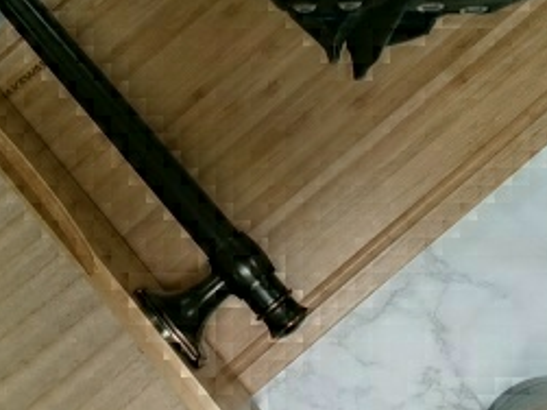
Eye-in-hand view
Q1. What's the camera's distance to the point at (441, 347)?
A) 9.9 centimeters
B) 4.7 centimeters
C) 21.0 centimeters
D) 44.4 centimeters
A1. D

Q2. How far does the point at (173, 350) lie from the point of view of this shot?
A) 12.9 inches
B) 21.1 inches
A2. A

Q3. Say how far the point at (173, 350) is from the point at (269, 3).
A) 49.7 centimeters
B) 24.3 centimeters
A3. B

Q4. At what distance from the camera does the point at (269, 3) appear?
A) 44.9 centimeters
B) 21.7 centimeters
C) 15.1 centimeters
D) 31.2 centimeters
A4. A

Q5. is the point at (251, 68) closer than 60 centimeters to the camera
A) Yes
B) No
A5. A

